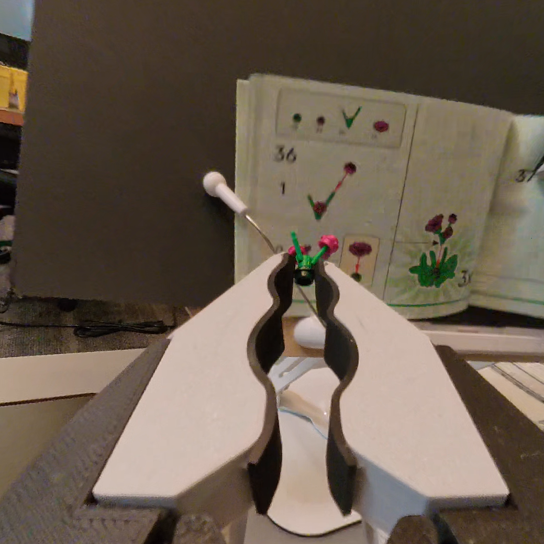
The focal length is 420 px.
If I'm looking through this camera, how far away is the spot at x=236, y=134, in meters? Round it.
0.20 m.

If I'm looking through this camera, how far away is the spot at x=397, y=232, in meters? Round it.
0.20 m.

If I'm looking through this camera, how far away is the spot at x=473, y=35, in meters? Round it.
0.24 m.

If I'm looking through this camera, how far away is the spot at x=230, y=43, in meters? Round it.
0.20 m.

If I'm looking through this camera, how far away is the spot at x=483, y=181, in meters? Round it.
0.21 m.

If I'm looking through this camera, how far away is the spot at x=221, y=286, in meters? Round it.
0.20 m.

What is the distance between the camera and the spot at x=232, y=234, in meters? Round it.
0.20 m.

